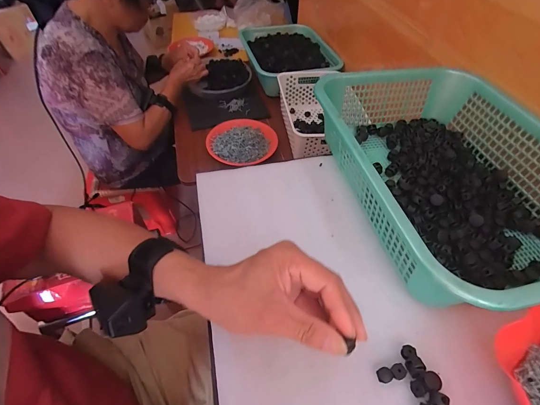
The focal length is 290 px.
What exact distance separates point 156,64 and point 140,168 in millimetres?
364

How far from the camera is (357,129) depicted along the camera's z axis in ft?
1.71

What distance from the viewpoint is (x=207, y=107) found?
0.92 meters

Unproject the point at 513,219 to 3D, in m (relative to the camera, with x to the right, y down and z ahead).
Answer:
(0.332, 0.023, 0.391)

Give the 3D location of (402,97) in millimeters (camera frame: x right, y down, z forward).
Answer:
(240, -190, 514)

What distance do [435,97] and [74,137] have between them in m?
0.96

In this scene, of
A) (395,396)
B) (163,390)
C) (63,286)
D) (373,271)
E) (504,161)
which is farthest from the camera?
(63,286)

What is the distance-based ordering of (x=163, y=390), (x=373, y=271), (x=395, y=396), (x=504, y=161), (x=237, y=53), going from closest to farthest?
1. (x=395, y=396)
2. (x=373, y=271)
3. (x=163, y=390)
4. (x=504, y=161)
5. (x=237, y=53)

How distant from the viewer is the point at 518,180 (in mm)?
426

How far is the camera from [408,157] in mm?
459

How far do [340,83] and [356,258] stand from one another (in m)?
0.28

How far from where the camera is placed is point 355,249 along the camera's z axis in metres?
0.37

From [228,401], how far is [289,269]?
0.15 m

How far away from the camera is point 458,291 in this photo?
0.776 feet

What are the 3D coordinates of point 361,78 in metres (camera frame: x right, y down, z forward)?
(0.152, -0.208, 0.476)

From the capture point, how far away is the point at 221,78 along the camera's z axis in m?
0.95

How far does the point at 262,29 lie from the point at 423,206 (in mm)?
1064

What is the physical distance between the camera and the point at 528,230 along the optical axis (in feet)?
1.28

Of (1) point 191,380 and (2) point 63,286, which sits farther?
(2) point 63,286

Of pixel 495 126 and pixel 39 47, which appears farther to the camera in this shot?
pixel 39 47

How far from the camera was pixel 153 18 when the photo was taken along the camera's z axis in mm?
2213

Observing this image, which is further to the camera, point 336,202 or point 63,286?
point 63,286

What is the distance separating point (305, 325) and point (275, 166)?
29.6 centimetres
